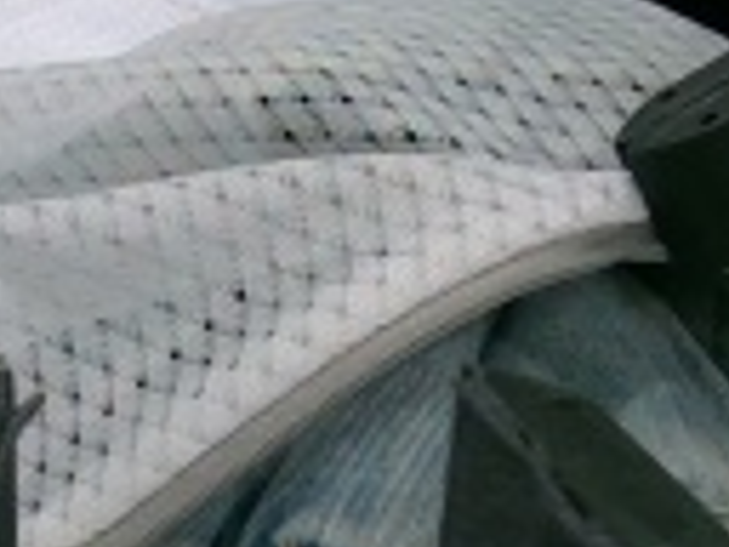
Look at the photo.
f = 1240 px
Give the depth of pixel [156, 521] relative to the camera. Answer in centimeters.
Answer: Roughly 16.7 cm
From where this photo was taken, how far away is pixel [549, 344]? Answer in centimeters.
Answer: Roughly 19.6 cm
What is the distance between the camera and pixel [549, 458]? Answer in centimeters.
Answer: Roughly 9.3 cm
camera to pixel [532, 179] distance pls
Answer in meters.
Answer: Roughly 0.193 m
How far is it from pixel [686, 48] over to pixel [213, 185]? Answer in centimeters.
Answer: Roughly 9.0 cm
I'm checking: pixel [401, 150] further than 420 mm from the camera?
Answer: No
